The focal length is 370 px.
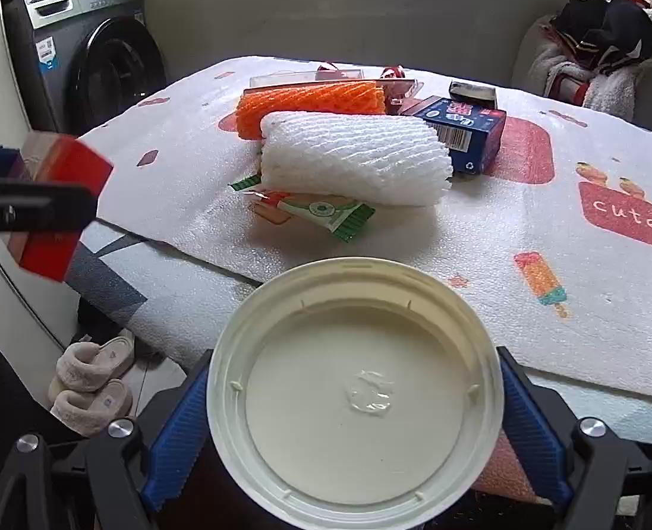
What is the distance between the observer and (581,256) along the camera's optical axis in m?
0.20

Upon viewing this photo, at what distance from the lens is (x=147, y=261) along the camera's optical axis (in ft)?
0.78

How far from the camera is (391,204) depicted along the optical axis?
0.709 feet

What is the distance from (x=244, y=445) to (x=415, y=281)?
7.7cm

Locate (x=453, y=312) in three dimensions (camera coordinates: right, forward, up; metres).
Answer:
(0.041, 0.114, -0.016)

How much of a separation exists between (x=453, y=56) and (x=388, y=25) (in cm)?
26.4

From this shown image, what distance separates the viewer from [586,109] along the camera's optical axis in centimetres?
42.9

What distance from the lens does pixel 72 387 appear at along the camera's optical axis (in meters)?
0.62

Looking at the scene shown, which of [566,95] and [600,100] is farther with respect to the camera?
[566,95]

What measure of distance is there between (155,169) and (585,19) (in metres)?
1.23

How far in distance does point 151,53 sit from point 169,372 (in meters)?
0.98

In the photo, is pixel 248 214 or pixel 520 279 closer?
pixel 520 279

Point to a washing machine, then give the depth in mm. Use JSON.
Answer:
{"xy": [84, 56], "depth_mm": 655}

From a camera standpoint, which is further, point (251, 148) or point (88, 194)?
point (251, 148)

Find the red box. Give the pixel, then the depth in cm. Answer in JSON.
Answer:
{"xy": [72, 163], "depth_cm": 11.7}

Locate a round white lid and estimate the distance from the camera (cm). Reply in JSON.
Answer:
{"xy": [357, 400], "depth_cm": 10.9}

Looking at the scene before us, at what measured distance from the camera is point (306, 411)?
0.354 feet

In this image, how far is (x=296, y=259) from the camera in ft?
0.73

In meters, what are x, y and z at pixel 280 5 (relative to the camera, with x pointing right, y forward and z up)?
(-0.173, 0.993, 0.862)

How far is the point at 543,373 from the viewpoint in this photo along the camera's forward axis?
0.15 metres
